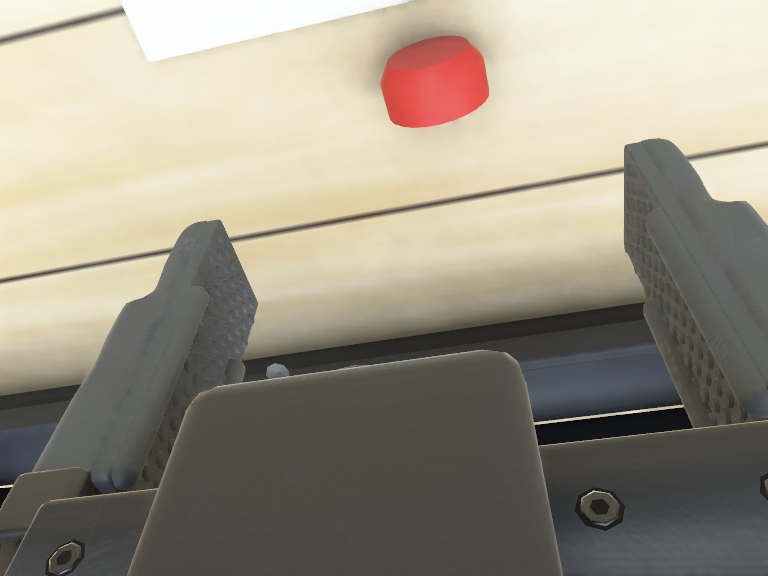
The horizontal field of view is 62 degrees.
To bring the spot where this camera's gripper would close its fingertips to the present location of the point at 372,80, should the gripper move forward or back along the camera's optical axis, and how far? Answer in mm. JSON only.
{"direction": "forward", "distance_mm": 81}

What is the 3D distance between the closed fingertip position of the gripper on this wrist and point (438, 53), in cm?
8.2

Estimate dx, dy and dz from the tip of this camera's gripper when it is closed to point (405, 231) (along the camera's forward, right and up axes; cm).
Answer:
(12.2, 0.0, 1.1)

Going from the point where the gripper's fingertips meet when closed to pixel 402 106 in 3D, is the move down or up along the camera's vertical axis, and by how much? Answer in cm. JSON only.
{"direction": "up", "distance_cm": 4.6}

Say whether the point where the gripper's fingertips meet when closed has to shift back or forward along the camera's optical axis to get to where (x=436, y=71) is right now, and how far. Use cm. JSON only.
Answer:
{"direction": "forward", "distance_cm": 4.5}

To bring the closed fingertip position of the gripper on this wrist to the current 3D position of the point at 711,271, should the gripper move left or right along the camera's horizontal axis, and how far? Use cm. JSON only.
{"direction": "right", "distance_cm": 4.3}

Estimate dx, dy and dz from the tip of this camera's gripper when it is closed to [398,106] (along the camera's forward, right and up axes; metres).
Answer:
(0.055, -0.005, 0.046)

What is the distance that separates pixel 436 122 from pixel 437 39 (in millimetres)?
33

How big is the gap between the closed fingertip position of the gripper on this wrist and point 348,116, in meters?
0.107

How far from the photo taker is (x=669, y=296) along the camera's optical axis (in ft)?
0.402

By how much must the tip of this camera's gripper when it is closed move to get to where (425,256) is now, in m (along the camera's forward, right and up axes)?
(0.130, 0.009, 0.000)

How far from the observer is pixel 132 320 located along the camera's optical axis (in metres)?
0.128

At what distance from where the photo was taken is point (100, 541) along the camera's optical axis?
76mm

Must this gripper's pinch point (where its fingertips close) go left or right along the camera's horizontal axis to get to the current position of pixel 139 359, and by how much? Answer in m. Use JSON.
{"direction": "left", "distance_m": 0.055}

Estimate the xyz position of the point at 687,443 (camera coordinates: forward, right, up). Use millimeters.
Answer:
(69, 33, -17)

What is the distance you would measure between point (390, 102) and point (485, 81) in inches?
1.28

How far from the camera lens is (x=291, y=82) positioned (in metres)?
0.240

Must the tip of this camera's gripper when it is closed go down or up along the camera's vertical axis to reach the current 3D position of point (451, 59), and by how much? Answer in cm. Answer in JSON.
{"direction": "up", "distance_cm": 5.9}

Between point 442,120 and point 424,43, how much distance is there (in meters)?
0.033

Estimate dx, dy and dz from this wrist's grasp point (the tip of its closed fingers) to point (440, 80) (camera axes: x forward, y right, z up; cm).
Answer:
(4.5, 0.8, 5.2)
